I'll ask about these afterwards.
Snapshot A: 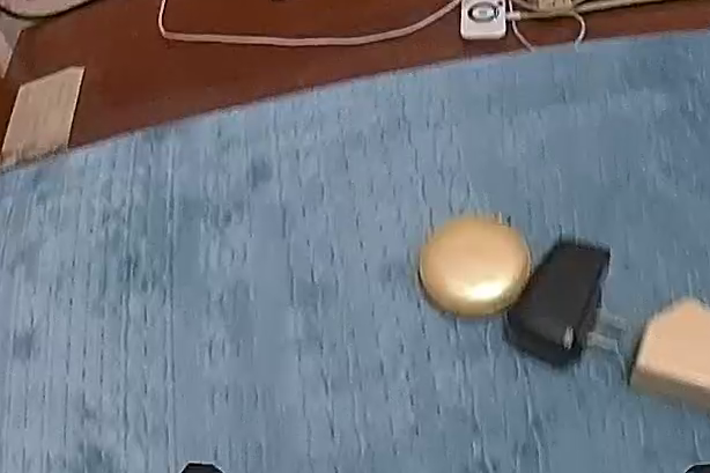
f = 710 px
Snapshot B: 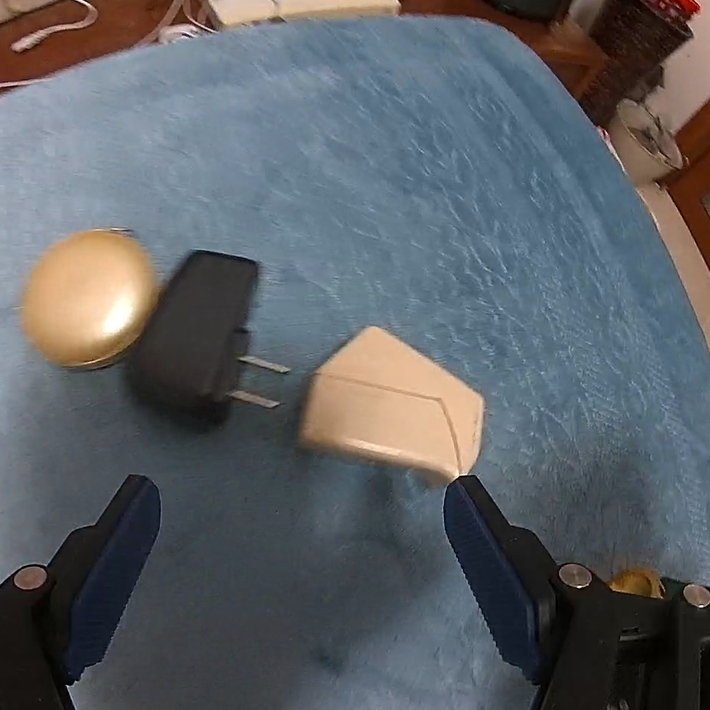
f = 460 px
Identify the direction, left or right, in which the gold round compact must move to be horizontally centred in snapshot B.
right
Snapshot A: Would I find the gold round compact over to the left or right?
right
